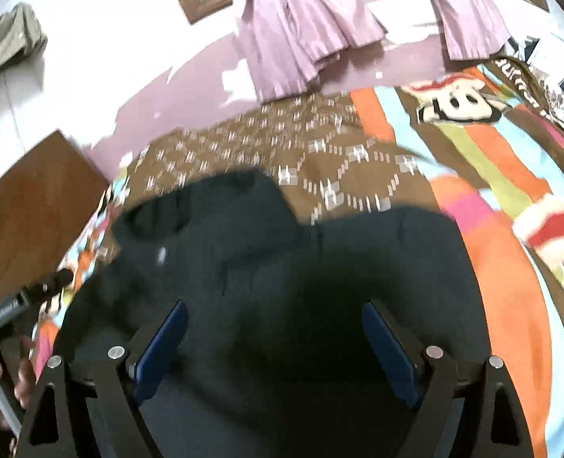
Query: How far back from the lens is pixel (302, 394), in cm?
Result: Close to 14.4 centimeters.
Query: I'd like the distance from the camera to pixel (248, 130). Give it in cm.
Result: 68.1 centimeters, roughly.
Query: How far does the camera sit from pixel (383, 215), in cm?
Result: 19.7 centimeters or so.
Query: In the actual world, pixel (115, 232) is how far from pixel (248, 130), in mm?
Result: I get 529 millimeters.
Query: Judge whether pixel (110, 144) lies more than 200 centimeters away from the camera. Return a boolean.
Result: false
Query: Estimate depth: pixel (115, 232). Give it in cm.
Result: It's about 25.6 centimeters away.
